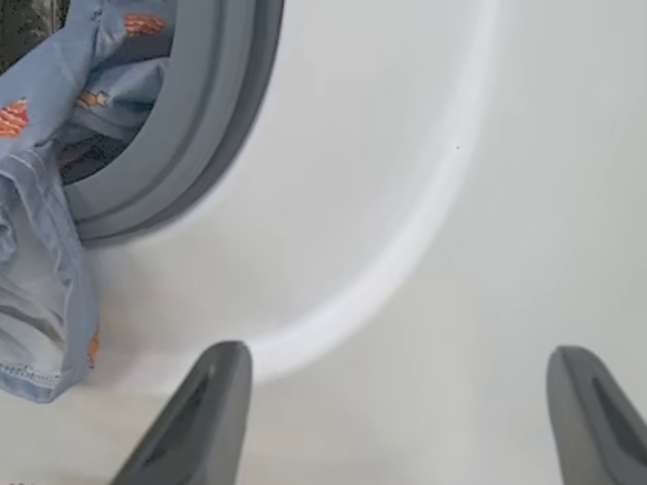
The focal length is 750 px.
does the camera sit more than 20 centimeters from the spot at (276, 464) Yes
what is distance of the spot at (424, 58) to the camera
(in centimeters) ~20.1 centimeters
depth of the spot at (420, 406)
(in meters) ~0.268 meters
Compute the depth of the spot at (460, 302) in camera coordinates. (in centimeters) ~22.8 centimeters
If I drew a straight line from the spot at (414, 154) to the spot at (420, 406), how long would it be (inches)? ~3.9 inches
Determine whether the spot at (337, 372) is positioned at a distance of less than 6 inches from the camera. No
